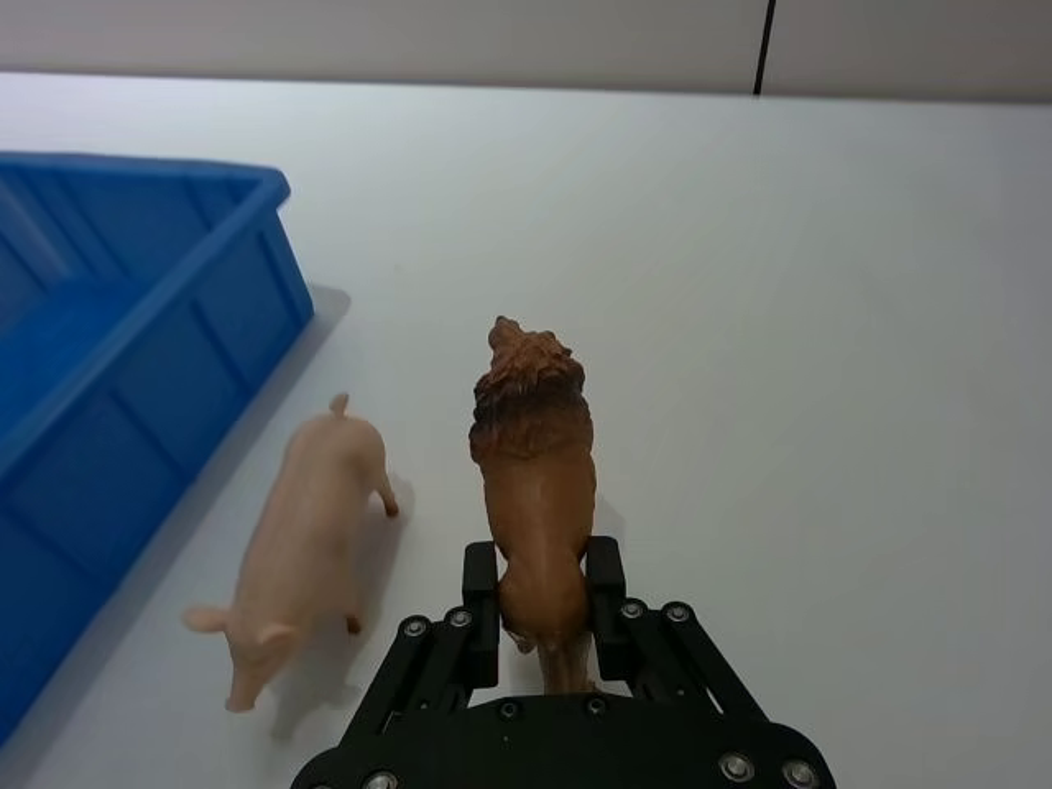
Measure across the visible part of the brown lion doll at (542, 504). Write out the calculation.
Physical size ~ 2.9 cm
Endpoints: (484, 508), (596, 501)
Size in the image = sqrt((596 - 484)**2 + (508 - 501)**2) = 112 px
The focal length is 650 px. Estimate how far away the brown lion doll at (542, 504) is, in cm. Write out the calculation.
Depth = focal length * physical size / size in the image = 650 * 2.9 / 112 = 16.8 cm
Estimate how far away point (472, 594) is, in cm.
15.5
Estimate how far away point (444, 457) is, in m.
0.260
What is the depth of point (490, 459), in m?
0.170
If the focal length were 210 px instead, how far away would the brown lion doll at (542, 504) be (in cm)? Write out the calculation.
Depth = focal length * physical size / size in the image = 210 * 2.9 / 112 = 5.4 cm
